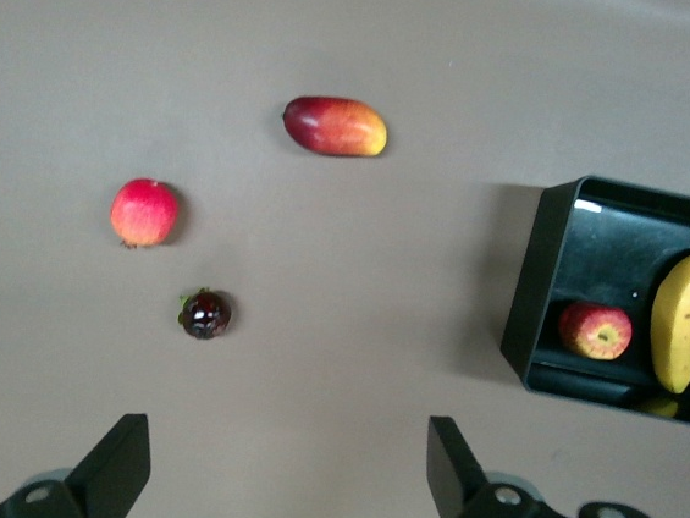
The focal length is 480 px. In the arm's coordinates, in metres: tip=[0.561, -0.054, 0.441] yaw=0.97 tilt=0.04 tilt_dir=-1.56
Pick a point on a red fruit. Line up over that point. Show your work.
Red fruit: at (144, 210)
Where the gripper would land: (320, 272)
Offset right in the picture ≈ -0.196 m
Offset up in the picture ≈ 0.083 m
Picture right, in the arm's axes = (cos(yaw), sin(yaw)) = (cos(0.97), sin(0.97)) = (0.565, 0.825)
Picture up, in the arm's axes = (-sin(yaw), cos(yaw)) = (-0.825, 0.565)
Move = offset right × picture right + offset up × picture up = -0.196 × (0.565, 0.825) + 0.083 × (-0.825, 0.565) = (-0.179, -0.115) m
New position = tip + move = (0.561, -0.054) + (-0.179, -0.115) = (0.382, -0.169) m
Distance to move = √((-0.179)² + (-0.115)²) = 0.213 m
Lined up before the move (within 0.02 m)? 0.213 ≥ 0.02, so no
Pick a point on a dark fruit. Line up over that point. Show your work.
Dark fruit: at (207, 312)
Where the gripper would land: (320, 272)
Offset right in the picture ≈ -0.136 m
Offset up in the picture ≈ -0.040 m
Picture right, in the arm's axes = (cos(yaw), sin(yaw)) = (cos(0.97), sin(0.97)) = (0.565, 0.825)
Picture up, in the arm's axes = (-sin(yaw), cos(yaw)) = (-0.825, 0.565)
Move = offset right × picture right + offset up × picture up = -0.136 × (0.565, 0.825) + (-0.040) × (-0.825, 0.565) = (-0.044, -0.135) m
New position = tip + move = (0.561, -0.054) + (-0.044, -0.135) = (0.517, -0.189) m
Distance to move = √((-0.044)² + (-0.135)²) = 0.142 m
Lined up before the move (within 0.02 m)? 0.142 ≥ 0.02, so no
